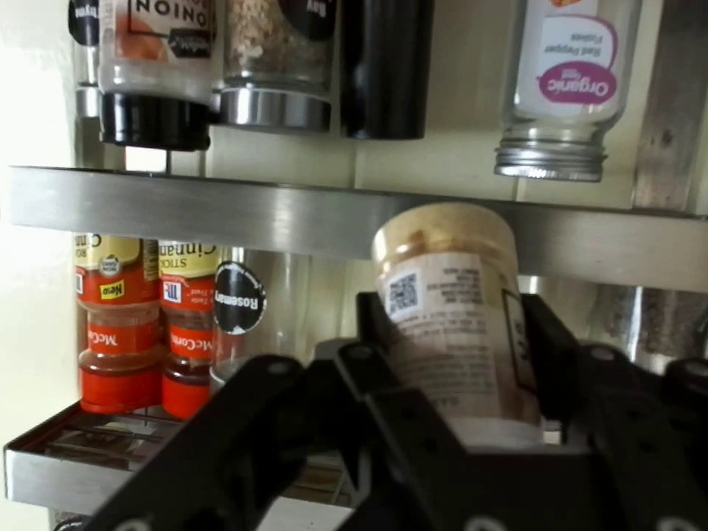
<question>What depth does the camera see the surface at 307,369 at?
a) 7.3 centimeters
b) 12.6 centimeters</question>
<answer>b) 12.6 centimeters</answer>
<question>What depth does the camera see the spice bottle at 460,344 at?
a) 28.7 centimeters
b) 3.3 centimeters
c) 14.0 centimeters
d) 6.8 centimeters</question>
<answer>c) 14.0 centimeters</answer>
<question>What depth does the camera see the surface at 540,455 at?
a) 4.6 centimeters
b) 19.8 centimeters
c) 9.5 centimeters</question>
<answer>c) 9.5 centimeters</answer>
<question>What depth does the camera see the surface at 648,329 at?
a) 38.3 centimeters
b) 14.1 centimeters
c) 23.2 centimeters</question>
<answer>c) 23.2 centimeters</answer>
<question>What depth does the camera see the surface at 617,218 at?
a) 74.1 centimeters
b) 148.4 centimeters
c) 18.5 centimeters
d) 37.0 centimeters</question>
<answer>c) 18.5 centimeters</answer>
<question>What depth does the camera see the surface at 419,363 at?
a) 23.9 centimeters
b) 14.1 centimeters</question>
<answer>b) 14.1 centimeters</answer>
